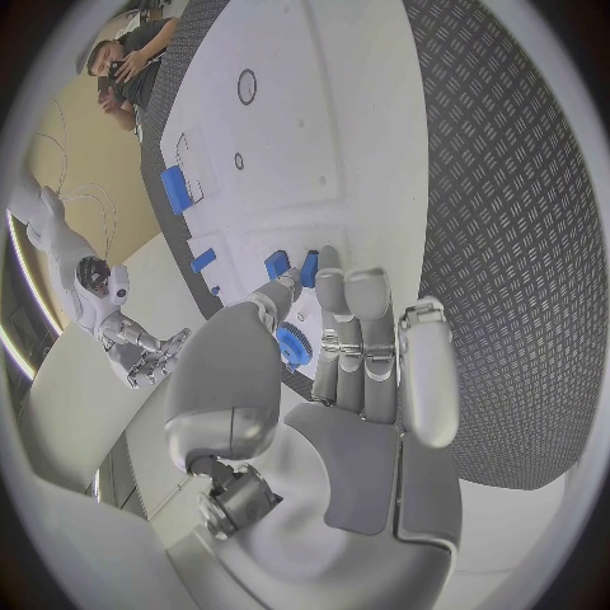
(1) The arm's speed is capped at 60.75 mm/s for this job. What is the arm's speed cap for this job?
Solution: The arm's speed cap is 60.75 mm/s.
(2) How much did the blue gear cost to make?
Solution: The photo can't show what the gear cost, so I can't tell.
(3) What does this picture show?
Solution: A wrist camera view shows a grey robot hand reaching toward a white table with several blue parts on it, with another robot hand to the left and a person in the background at the top left.
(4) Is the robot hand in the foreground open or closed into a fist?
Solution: The hand is open, with its fingers extended rather than closed into a fist.
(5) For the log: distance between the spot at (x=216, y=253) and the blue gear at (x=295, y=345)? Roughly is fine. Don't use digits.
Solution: One hundred fifty-eight millimetres
